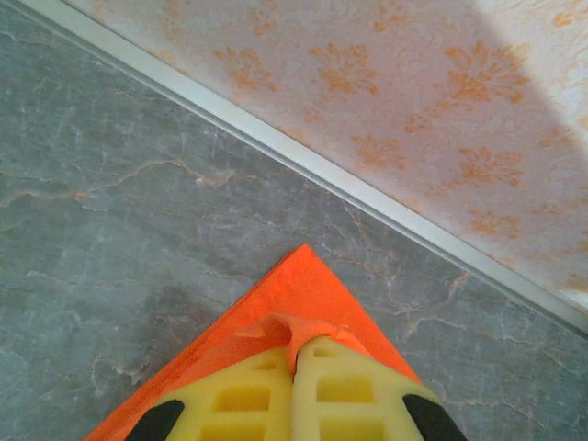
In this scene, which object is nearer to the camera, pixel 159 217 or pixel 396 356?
pixel 159 217

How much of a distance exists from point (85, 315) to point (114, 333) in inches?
0.99

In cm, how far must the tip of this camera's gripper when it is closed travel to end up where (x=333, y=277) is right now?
24.2

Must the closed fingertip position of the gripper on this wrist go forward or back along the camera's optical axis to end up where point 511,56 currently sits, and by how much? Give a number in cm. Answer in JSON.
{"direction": "forward", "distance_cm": 11.3}

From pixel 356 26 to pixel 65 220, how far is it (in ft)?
0.835

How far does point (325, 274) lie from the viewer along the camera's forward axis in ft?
1.082

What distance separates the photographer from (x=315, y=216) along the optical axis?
0.345 meters

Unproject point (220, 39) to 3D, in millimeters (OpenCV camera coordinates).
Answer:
(-56, -148, 291)

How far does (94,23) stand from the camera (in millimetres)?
320

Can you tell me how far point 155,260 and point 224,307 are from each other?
0.224 feet

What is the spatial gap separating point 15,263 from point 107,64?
0.180 metres

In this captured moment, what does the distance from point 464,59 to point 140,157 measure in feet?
0.831

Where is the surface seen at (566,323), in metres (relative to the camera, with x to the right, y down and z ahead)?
(0.326, 0.121, 0.421)

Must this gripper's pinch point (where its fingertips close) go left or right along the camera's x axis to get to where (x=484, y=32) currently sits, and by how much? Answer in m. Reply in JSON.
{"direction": "right", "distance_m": 0.108}

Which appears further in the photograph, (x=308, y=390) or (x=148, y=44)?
(x=148, y=44)

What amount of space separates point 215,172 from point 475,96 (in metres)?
0.212

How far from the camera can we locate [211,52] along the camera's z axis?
1.014 ft

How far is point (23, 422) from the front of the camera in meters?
0.246

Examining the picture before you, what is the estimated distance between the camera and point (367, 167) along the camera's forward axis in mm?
364

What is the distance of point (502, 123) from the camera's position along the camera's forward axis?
25.1 centimetres

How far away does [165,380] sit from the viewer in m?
0.273

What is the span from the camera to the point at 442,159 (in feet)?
1.016

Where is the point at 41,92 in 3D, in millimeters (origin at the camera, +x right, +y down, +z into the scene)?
(-202, -105, 292)

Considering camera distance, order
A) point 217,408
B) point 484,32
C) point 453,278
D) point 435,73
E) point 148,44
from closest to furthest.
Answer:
point 217,408, point 484,32, point 435,73, point 148,44, point 453,278

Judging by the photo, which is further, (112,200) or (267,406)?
(112,200)

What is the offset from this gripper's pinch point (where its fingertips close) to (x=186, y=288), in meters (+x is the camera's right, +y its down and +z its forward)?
(-0.086, 0.021, 0.202)

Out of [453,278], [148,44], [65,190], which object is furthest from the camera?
[453,278]
